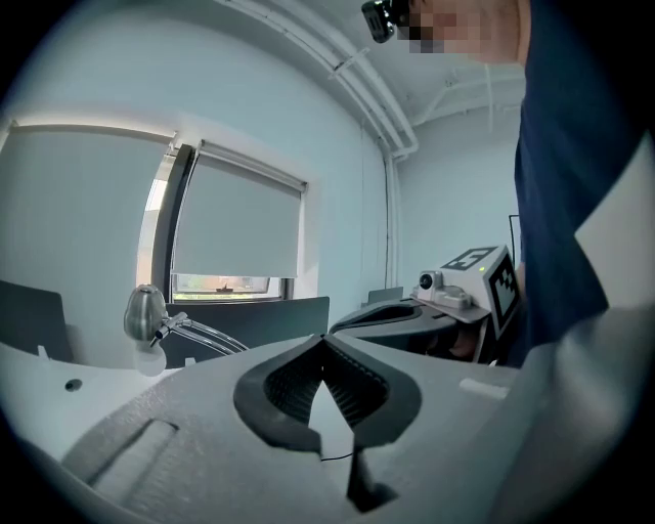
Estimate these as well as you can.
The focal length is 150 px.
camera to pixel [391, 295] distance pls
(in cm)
I'd say 143.9 centimeters.
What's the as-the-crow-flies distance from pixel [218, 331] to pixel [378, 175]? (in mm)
I get 1984 millimeters.
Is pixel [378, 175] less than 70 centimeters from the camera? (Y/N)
N
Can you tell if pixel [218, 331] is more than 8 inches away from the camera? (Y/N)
Y
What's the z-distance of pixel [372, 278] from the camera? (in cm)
Maybe 142.8 centimeters.
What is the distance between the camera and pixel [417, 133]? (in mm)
Somewhere near 1674 millimeters.
